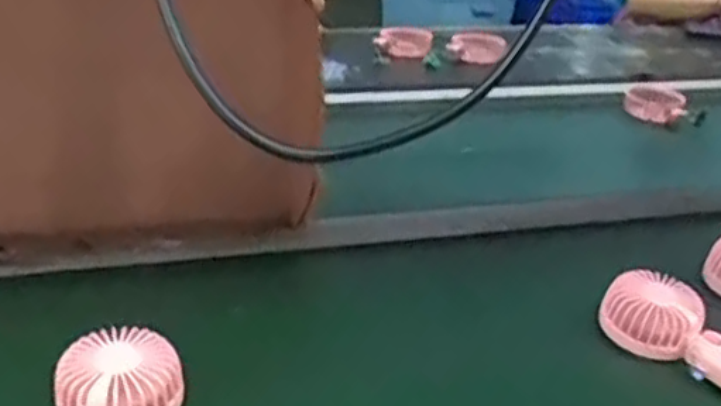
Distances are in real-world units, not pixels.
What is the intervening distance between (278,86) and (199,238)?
0.549 ft

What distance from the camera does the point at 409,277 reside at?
2.824ft

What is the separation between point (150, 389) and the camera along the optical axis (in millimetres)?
612

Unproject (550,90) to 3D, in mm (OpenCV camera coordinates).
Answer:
(278, -163, 1258)

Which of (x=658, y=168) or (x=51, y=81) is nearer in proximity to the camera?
(x=51, y=81)

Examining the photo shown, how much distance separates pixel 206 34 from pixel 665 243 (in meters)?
0.54

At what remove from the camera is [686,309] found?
0.72m

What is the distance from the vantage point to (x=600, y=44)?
1.54 m

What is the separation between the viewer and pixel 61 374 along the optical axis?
0.61 metres

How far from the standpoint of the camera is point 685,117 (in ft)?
3.96

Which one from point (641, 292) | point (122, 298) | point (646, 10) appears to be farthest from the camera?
point (646, 10)

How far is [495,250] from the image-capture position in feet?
2.91

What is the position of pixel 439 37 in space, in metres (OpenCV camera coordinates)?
(0.127, -0.264, 1.391)

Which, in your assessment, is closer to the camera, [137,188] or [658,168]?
[137,188]

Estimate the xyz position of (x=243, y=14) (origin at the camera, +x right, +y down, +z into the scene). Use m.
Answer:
(-0.110, -0.177, 0.834)

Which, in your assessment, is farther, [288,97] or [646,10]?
[646,10]

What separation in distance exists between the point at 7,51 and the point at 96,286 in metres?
0.24

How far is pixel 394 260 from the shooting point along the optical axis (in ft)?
2.82

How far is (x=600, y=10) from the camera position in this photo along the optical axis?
2795mm

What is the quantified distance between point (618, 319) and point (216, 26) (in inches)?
18.38

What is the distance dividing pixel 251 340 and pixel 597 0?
7.285ft

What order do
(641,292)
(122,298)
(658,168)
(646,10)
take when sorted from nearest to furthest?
(641,292), (122,298), (658,168), (646,10)

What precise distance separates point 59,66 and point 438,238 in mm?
401
